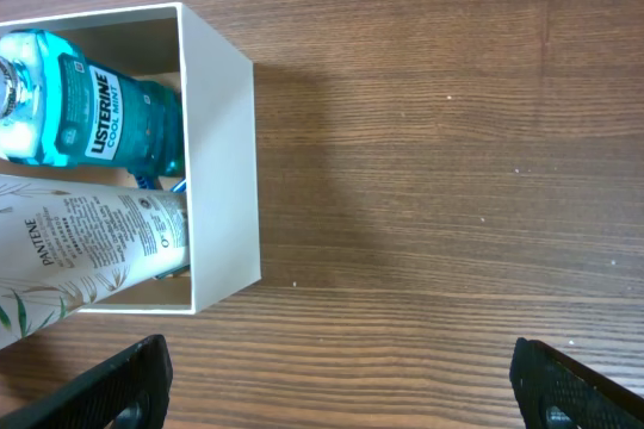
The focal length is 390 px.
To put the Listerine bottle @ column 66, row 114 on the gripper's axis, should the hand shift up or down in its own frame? up
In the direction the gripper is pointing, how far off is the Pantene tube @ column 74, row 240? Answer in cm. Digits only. 8.1
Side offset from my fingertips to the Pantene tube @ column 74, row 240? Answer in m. left by 0.126
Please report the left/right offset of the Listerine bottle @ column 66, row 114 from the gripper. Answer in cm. left by 16.2
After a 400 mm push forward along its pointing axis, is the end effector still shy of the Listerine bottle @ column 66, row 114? no
